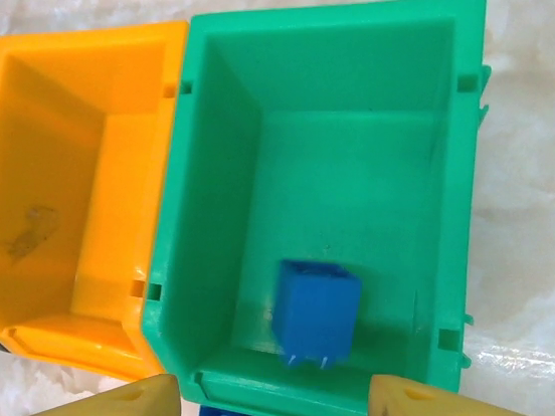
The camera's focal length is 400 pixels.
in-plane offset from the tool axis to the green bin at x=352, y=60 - Right: 1.4 inches, up: 2.8 inches.
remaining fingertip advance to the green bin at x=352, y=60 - 5.0 inches.
